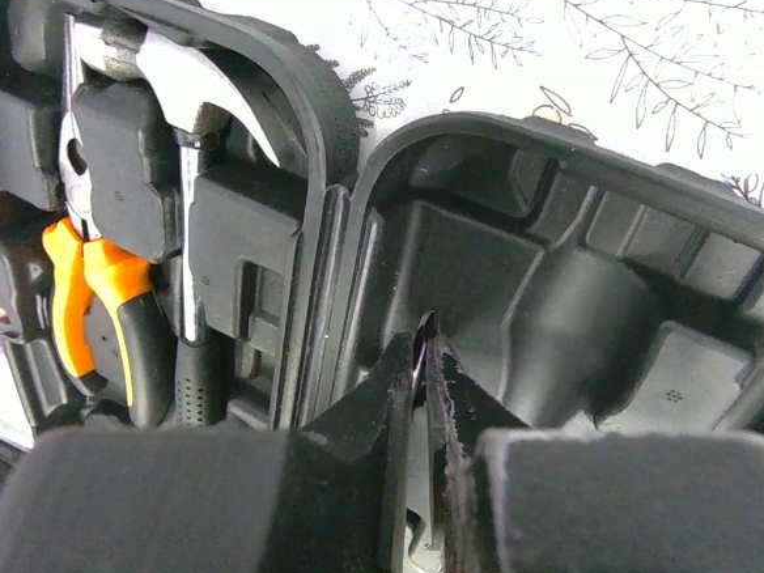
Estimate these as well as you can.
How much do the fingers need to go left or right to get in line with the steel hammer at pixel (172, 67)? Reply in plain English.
The horizontal offset in the image from the tool tip to the steel hammer at pixel (172, 67) is 65mm left.
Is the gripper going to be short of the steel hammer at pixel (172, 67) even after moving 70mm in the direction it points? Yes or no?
no
